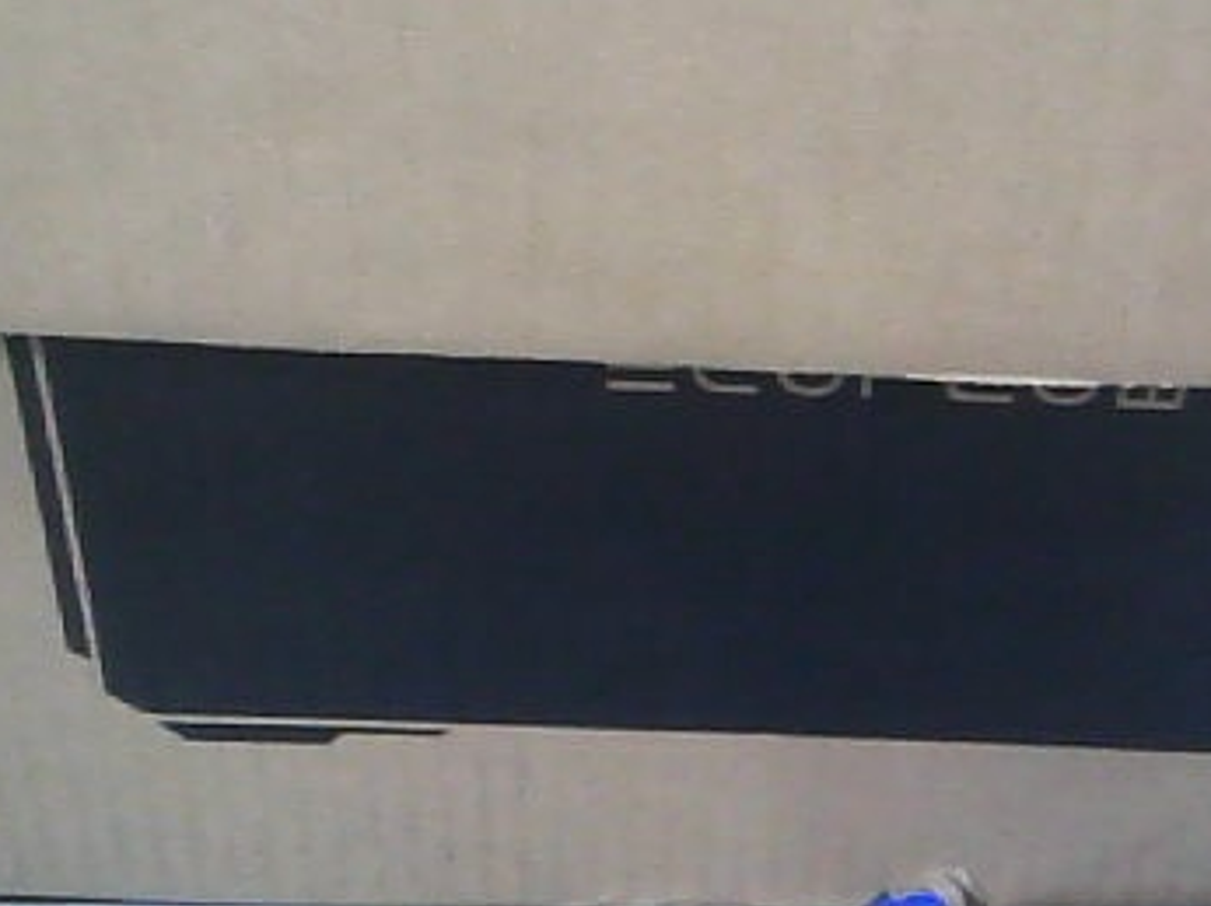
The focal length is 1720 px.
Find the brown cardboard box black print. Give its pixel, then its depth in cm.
(166, 355), 24.6 cm
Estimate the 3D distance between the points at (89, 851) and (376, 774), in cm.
5.5
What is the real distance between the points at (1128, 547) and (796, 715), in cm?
6.0
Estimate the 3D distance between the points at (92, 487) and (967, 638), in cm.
13.5
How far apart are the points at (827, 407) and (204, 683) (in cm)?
11.1
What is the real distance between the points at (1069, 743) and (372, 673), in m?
0.11
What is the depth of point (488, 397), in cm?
24.9
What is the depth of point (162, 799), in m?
0.29
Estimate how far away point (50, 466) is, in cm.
25.5
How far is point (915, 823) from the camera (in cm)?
29.0
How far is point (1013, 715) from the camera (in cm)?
27.8
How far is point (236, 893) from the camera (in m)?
0.30
